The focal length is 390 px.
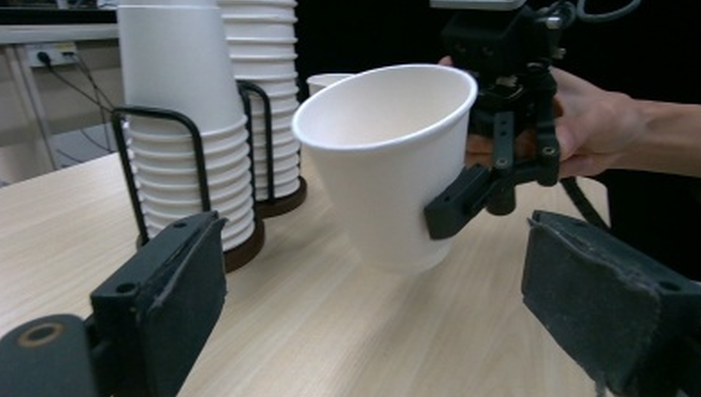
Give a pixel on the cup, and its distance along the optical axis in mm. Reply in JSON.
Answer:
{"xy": [394, 158], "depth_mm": 167}

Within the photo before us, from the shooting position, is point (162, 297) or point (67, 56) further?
point (67, 56)

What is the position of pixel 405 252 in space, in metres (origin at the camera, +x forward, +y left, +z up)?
(0.208, -0.029, -0.029)

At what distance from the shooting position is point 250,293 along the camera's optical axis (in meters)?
0.280

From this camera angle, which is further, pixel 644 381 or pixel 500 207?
pixel 500 207

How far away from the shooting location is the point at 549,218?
0.089 meters

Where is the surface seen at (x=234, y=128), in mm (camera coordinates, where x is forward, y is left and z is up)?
(272, 82, 49)

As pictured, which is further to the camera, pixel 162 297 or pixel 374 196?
pixel 374 196

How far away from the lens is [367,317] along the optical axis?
0.265 meters

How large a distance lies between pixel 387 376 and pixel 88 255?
0.256 m

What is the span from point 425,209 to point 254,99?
19.6 centimetres

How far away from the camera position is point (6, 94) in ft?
3.833

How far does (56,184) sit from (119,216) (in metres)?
0.125

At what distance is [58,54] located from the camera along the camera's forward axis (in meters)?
1.203

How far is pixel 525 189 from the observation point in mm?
458

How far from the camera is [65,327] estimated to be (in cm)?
6.0

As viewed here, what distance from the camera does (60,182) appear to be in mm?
427

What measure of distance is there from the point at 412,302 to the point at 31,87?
4.769 ft
